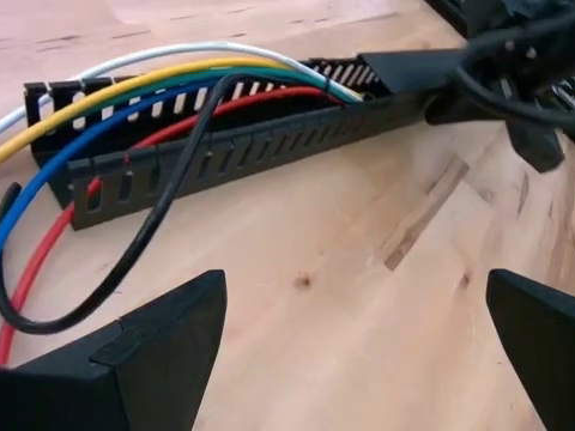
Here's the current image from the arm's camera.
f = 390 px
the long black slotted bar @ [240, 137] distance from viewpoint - 0.210 m
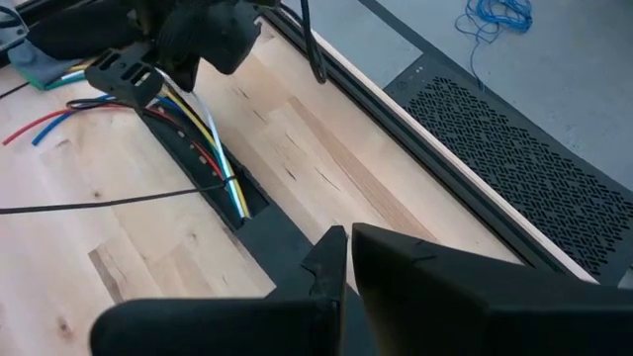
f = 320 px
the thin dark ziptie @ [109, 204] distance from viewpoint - 0.373 m
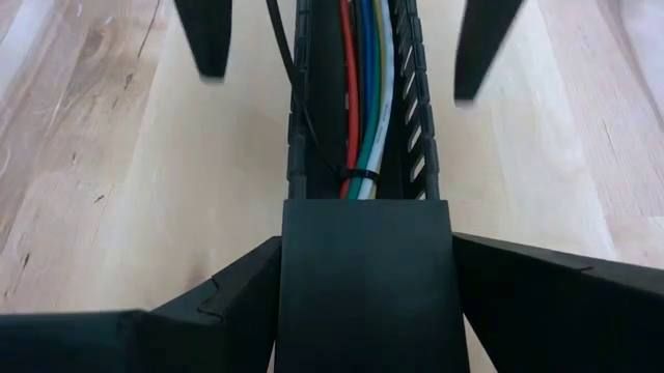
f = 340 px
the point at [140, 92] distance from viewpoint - 0.174 m
